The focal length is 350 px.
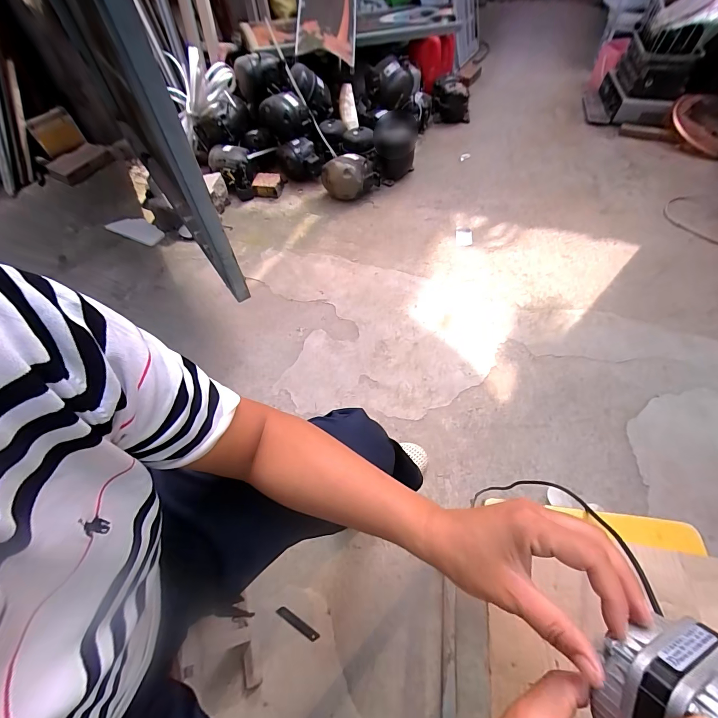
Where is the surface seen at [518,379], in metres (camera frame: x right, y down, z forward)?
(0.465, 0.060, 1.006)

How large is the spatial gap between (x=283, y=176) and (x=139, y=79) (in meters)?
1.128

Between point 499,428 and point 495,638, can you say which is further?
point 499,428

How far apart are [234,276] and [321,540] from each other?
69.0cm

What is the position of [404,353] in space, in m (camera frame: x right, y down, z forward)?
(0.140, -0.016, 1.067)

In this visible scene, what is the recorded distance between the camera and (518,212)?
1.429m

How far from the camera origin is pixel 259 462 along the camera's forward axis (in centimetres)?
34.5

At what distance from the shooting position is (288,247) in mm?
1343

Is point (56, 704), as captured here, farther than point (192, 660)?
No

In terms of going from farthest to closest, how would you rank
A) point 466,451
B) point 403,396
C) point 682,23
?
point 682,23, point 403,396, point 466,451

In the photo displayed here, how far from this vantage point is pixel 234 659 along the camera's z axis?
2.131 ft

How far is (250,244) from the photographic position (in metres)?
1.384

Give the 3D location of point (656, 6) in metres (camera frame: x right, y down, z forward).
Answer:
(1.331, -1.577, 1.544)

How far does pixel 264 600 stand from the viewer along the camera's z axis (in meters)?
0.729

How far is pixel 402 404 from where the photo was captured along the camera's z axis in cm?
97.2

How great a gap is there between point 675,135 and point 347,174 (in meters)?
1.577

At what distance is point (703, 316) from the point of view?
1084mm

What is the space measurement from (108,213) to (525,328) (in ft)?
5.632

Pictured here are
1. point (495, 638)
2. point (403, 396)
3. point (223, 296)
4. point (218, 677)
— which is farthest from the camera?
point (223, 296)

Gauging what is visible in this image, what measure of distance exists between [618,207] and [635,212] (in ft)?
0.213

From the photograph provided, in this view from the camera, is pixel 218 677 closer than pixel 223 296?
Yes

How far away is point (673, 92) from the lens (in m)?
1.638

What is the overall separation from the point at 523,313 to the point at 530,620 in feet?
3.450
